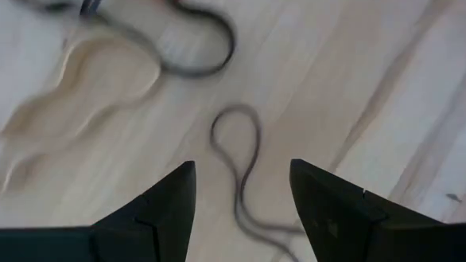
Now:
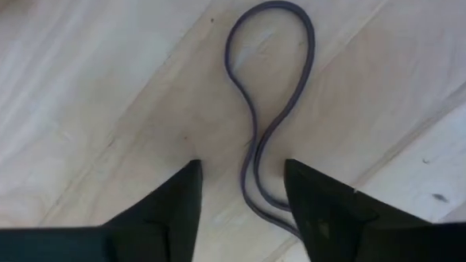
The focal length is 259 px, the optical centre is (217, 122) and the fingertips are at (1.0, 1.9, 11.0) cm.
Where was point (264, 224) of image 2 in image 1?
[252, 245]
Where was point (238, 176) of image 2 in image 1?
[233, 210]
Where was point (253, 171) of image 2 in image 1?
[241, 205]
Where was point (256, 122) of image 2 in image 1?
[236, 173]
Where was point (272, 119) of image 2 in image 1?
[245, 171]
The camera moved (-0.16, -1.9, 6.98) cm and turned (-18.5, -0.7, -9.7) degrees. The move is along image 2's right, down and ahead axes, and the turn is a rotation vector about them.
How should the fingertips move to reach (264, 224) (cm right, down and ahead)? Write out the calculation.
Same point in image 1: (252, 245)
Lens distortion: small
With the camera's turn undone = (252, 245) rotated by (18.5, 0.7, 9.7) degrees = (239, 158)
Shift in y = 158 - 224 = -66 px
Pixels from centre = 158 - 122 = 36 px
Depth = (focal length * move down - pixels from centre * move ahead) / shift = (259 * (-1.9) - 36 * 6.98) / (-66) = (-492.1 - 251.28) / (-66) = -743.38 / (-66) = 11.3 cm
Right of the camera = (x - centre x) * depth / focal length = (264 - 217) * 11.3 / 259 = 2.1 cm
Down from the camera = (y - centre y) * depth / focal length = (224 - 122) * 11.3 / 259 = 4.5 cm
From the fingertips = (right, down, depth) - fingertips = (2.1, 4.5, 11.3) - (1.0, 1.9, 11.0) = (1.1, 2.6, 0.3) cm
If I closed now, would that point be between the fingertips? no
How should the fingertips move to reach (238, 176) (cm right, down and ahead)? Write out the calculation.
Same point in image 1: (233, 210)
Lens distortion: small
With the camera's turn undone = (233, 210) rotated by (18.5, 0.7, 9.7) degrees = (228, 125)
Shift in y = 125 - 176 = -51 px
Pixels from centre = 125 - 122 = 3 px
Depth = (focal length * move down - pixels from centre * move ahead) / shift = (259 * (-1.9) - 3 * 6.98) / (-51) = (-492.1 - 20.94) / (-51) = -513.04 / (-51) = 10.1 cm
Right of the camera = (x - centre x) * depth / focal length = (238 - 217) * 10.1 / 259 = 0.8 cm
Down from the camera = (y - centre y) * depth / focal length = (176 - 122) * 10.1 / 259 = 2.1 cm
From the fingertips = (right, down, depth) - fingertips = (0.8, 2.1, 10.1) - (1.0, 1.9, 11.0) = (-0.2, 0.2, -0.9) cm
If I closed now, would that point be between the fingertips? yes
